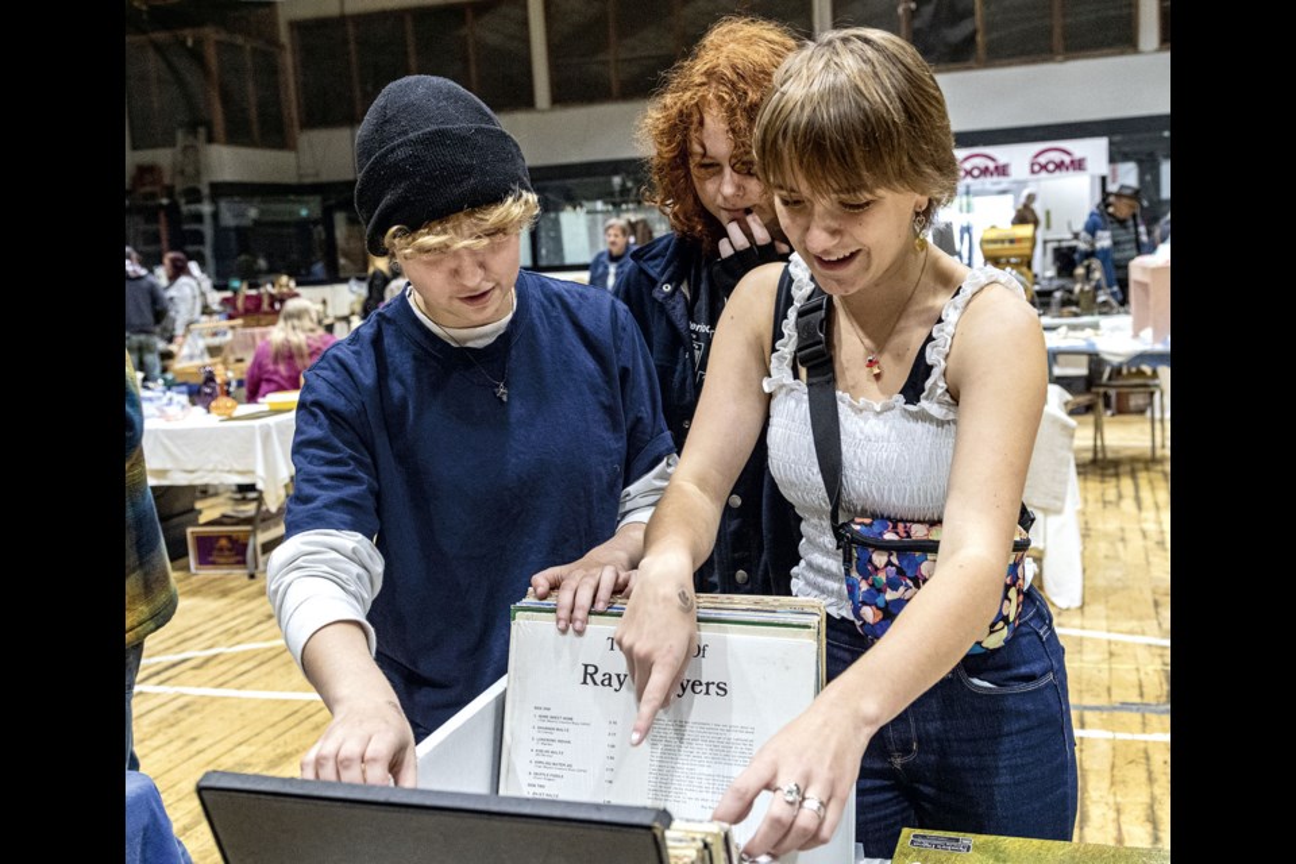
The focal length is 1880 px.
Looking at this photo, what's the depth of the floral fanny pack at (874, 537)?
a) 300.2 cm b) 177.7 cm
b
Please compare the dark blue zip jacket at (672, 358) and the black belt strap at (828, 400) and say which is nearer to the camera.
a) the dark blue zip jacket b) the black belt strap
b
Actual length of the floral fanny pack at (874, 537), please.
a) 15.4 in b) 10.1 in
a
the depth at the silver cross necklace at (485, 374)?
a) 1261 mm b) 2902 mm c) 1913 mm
c
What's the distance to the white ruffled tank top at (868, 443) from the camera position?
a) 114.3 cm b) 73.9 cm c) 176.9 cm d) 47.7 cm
c
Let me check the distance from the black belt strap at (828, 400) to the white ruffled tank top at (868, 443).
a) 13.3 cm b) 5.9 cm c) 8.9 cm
b
